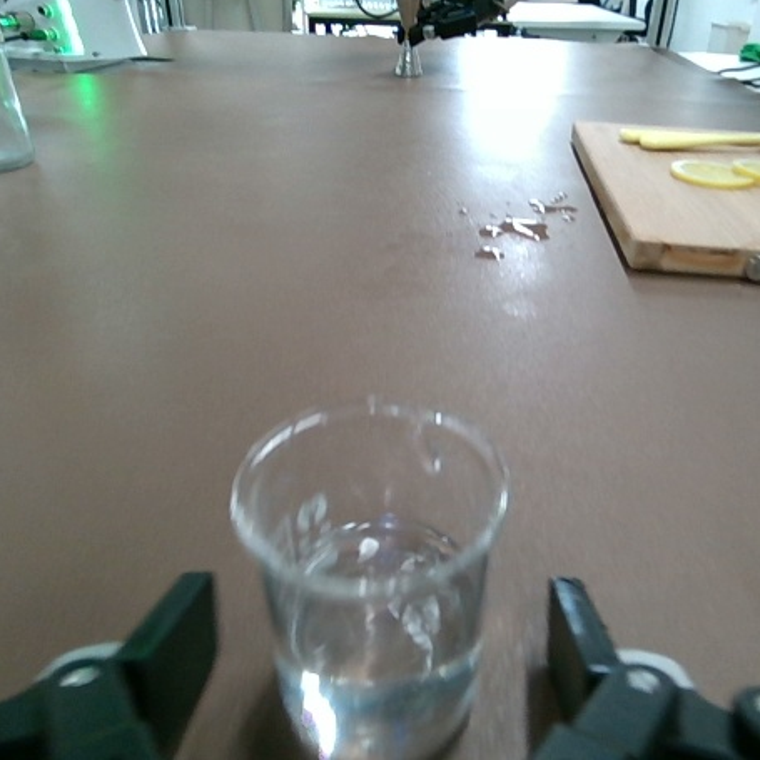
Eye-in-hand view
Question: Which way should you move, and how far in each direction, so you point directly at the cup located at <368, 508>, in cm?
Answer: 0.7cm to the left, 1.5cm up

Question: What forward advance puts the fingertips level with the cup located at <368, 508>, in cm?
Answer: approximately 2.3cm

